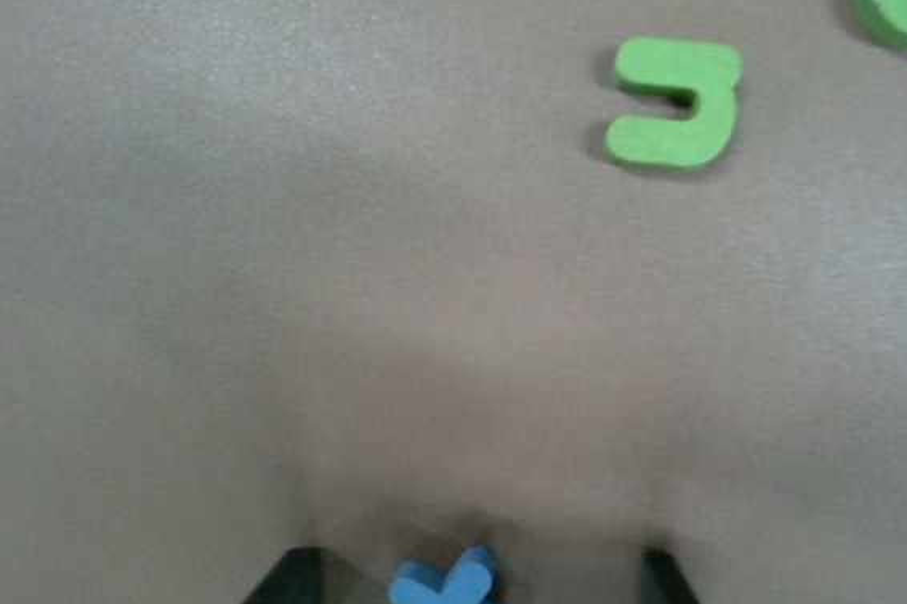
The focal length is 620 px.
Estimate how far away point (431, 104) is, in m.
0.129
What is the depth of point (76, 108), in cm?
13.2
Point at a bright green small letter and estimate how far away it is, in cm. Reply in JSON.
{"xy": [699, 72], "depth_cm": 11.8}
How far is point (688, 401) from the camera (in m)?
0.137
